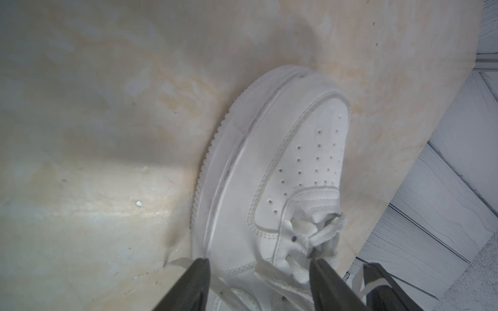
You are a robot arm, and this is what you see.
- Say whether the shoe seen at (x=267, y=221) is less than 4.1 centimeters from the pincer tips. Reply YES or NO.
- YES
